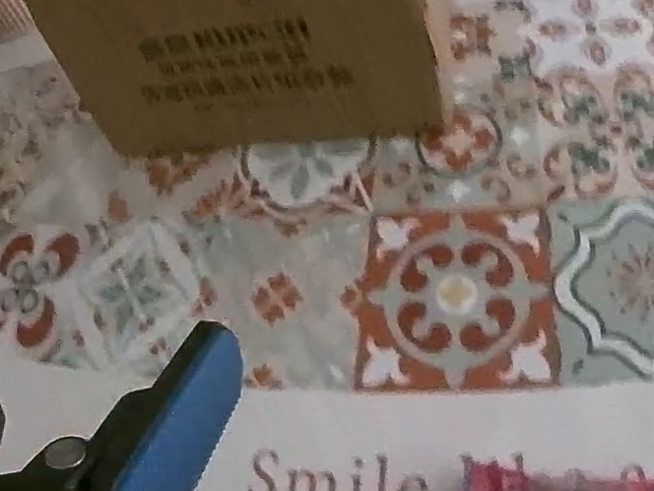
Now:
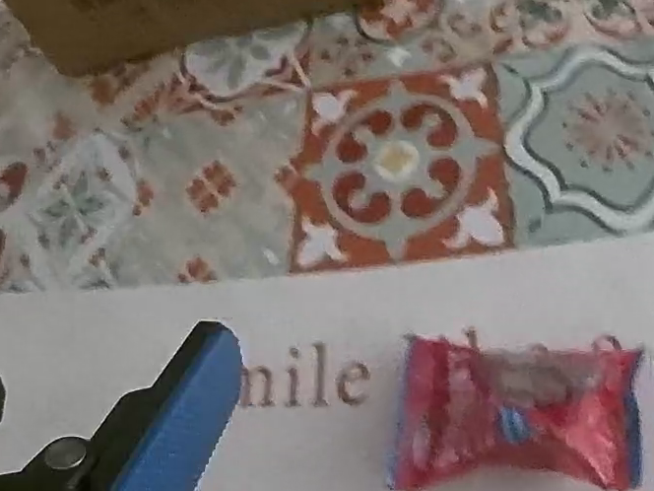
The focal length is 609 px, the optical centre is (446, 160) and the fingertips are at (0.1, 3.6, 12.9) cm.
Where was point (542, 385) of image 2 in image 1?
out of view
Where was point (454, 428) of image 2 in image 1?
out of view
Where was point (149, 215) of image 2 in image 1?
[212, 314]
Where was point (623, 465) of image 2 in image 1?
out of view
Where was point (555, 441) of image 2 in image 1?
out of view
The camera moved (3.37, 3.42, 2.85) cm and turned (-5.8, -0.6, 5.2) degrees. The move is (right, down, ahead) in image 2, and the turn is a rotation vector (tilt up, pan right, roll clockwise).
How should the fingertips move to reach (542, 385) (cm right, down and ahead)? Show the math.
Match in image 1: out of view, so can't triangulate
Depth ≈ 18.0 cm
Right of the camera ≈ 3.0 cm
Down from the camera ≈ 7.0 cm
Offset = (right, down, depth) − fingertips = (3.0, 7.0, 18.0) − (0.1, 3.6, 12.9) = (2.9, 3.4, 5.1) cm
Between the fingers? no
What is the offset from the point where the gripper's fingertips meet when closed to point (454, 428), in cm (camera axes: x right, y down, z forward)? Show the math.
Match in image 1: out of view, so can't triangulate
Depth ≈ 17.4 cm
Right of the camera ≈ 0.3 cm
Down from the camera ≈ 8.2 cm
Offset = (right, down, depth) − fingertips = (0.3, 8.2, 17.4) − (0.1, 3.6, 12.9) = (0.2, 4.6, 4.5) cm
Between the fingers? no
